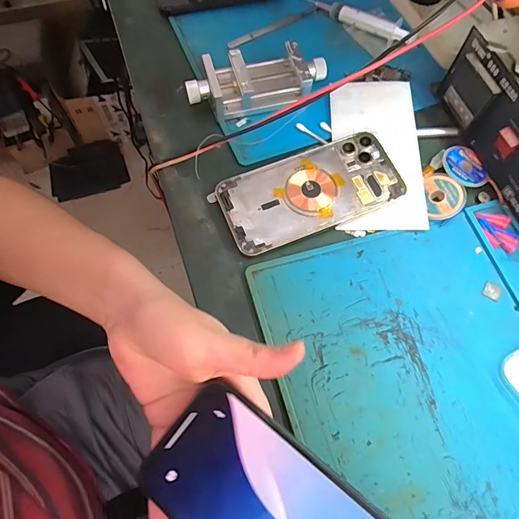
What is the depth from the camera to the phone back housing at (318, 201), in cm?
36.7
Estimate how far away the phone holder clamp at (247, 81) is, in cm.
40.5
